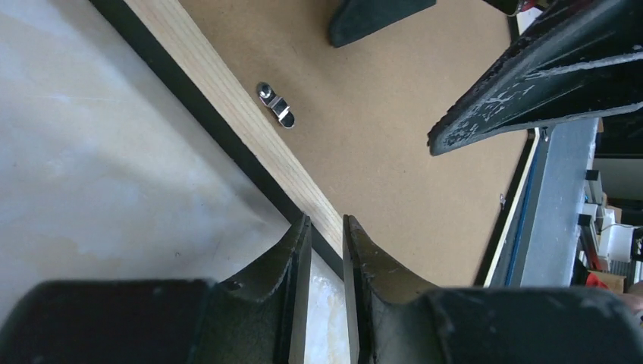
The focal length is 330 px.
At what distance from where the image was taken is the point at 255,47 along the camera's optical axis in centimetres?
13.4

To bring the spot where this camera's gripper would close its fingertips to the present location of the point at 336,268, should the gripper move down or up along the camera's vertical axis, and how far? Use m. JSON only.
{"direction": "down", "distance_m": 0.031}

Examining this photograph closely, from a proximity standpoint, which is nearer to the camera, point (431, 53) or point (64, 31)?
point (64, 31)

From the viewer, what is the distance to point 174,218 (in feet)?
0.417

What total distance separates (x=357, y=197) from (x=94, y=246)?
0.408 ft

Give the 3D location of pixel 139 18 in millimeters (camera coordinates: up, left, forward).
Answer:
(51, 58, 100)

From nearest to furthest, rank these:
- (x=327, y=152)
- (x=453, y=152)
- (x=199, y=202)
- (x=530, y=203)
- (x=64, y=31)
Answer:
(x=64, y=31) < (x=199, y=202) < (x=327, y=152) < (x=453, y=152) < (x=530, y=203)

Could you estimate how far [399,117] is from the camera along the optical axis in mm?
210

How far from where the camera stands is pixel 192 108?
0.126 m

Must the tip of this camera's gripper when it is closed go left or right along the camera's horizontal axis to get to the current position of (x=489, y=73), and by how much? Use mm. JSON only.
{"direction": "right", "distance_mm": 50}

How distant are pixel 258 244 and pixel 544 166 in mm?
526

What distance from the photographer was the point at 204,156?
0.438 ft

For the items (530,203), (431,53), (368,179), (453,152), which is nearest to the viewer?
(368,179)

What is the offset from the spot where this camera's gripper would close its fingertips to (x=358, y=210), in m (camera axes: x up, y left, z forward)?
(0.003, -0.018, 0.040)

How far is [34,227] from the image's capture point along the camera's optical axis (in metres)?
0.098

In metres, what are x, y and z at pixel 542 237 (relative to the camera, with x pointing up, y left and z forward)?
(-0.094, -0.365, 0.549)

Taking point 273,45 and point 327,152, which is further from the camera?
point 327,152

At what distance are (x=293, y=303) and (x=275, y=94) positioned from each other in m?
0.104

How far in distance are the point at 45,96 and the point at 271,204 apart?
0.092m

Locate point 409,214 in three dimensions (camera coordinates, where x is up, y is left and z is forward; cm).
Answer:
(-2.3, -5.8, 22.8)

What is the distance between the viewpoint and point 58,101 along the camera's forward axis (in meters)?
0.100

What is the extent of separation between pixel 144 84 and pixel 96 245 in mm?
58

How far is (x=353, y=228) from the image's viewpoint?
0.409ft

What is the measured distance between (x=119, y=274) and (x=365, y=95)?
0.144 metres

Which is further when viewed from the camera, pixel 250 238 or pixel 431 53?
pixel 431 53

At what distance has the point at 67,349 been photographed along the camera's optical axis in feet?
0.098

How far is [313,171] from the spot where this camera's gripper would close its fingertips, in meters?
0.029
